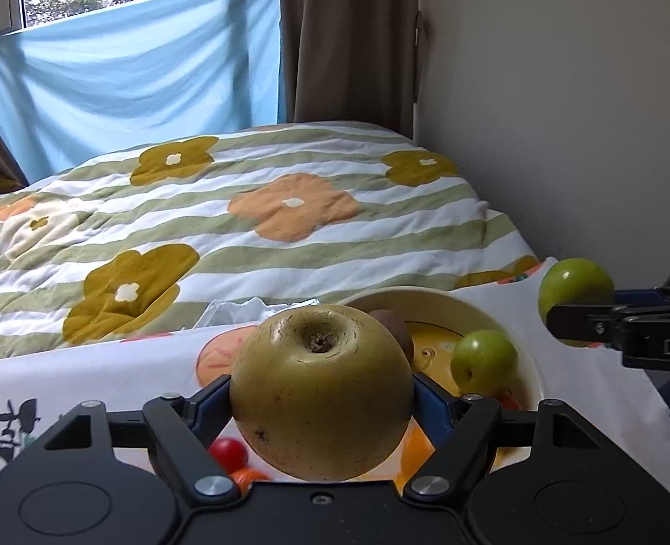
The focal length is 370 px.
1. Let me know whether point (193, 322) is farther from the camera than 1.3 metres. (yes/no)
No.
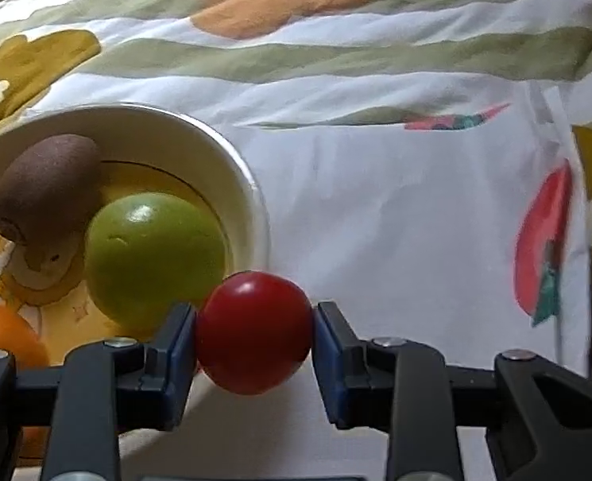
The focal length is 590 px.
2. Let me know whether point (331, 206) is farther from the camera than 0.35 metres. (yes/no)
No.
